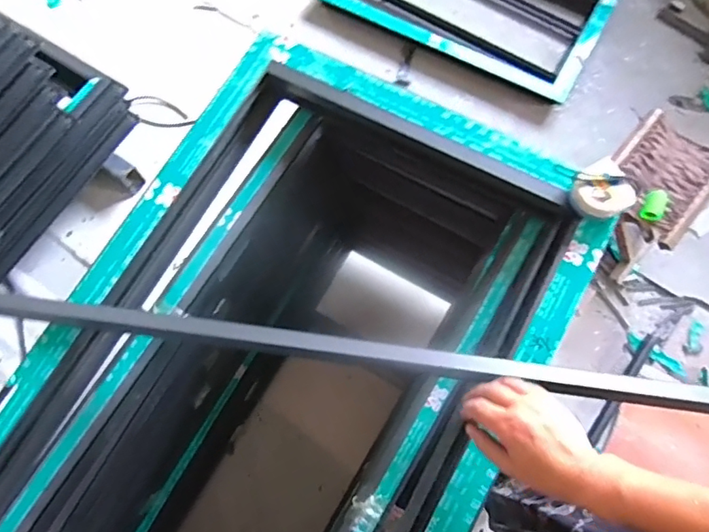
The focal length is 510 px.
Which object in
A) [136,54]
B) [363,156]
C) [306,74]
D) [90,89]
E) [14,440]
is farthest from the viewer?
[136,54]

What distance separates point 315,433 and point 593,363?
0.816 m

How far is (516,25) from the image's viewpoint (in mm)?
1959

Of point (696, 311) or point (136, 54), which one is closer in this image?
point (696, 311)

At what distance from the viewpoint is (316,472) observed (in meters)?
1.368

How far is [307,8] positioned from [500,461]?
179.1 cm

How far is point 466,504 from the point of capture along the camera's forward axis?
575 mm

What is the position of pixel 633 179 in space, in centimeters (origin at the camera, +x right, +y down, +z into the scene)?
(73.4, -22.2, 141.7)

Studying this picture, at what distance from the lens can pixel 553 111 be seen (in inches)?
70.25

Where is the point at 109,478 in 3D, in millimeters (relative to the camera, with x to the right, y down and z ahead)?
(-407, 352, 797)

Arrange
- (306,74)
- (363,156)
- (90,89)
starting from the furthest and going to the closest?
(90,89), (363,156), (306,74)

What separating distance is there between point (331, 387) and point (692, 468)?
961 millimetres

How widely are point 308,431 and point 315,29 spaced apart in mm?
1398

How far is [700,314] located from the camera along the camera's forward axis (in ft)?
5.007

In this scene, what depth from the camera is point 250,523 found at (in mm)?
1274

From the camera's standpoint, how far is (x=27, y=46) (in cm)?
112.4

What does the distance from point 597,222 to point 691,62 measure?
157.8 cm

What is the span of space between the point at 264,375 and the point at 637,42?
174.9 centimetres

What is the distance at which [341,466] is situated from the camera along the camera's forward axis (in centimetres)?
135.5

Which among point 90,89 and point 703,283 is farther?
point 703,283

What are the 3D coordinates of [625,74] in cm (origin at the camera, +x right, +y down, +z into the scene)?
(93.4, -65.4, 188.1)

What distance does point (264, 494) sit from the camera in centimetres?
131.1

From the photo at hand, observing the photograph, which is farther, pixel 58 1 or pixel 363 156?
pixel 58 1
